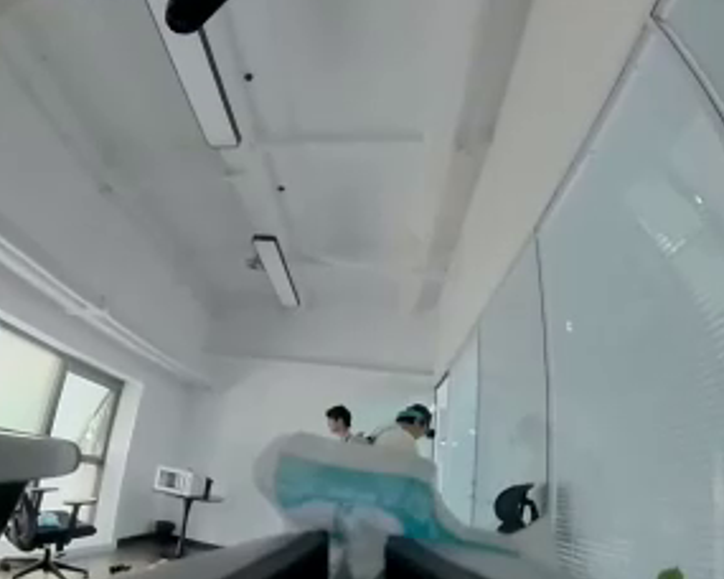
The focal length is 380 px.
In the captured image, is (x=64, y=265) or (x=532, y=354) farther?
(x=64, y=265)

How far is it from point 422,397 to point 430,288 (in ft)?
4.67

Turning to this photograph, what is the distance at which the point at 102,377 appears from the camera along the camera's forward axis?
11.712 ft

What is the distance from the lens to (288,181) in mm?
3388

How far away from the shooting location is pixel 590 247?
4.284 feet

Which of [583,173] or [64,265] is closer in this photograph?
[583,173]

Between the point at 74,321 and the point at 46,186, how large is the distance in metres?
1.22

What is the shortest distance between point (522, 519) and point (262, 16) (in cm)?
292.8

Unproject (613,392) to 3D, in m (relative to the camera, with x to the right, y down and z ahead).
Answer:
(0.790, 0.299, 1.034)

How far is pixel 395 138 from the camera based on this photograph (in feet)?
9.48

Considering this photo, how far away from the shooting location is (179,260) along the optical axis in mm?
4286

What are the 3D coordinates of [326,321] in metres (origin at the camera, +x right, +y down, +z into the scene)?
(-0.495, 0.432, 5.255)

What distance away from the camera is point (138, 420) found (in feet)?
12.23

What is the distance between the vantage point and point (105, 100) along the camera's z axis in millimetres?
2475

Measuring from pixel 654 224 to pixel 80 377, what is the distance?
14.622 ft

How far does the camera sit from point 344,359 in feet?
16.36

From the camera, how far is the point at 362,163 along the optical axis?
3.16 m

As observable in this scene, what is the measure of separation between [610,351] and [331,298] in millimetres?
4343

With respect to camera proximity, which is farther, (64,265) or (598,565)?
(64,265)

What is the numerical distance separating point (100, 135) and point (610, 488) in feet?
12.77

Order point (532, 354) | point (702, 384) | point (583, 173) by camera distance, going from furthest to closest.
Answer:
point (532, 354)
point (583, 173)
point (702, 384)

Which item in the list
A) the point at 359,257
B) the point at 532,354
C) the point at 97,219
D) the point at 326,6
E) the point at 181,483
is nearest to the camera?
the point at 532,354

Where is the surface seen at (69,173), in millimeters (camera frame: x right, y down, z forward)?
(-2329, -1007, 2666)
